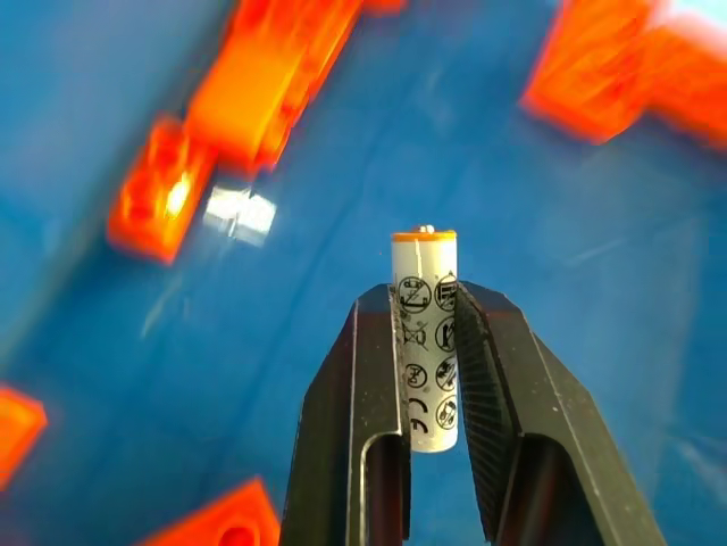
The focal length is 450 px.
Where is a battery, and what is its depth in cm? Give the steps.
Location: (423, 330)
Opposite edges: (424, 226), (426, 452)
Apparent span = sqrt((426 - 424)^2 + (452 - 226)^2) = 226 px
Physical span: about 5.1 cm
Depth = focal length * physical span / apparent span = 450 * 5.1 / 226 = 10.2 cm
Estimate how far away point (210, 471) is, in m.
0.109
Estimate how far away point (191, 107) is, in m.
0.128
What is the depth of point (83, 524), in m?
0.100
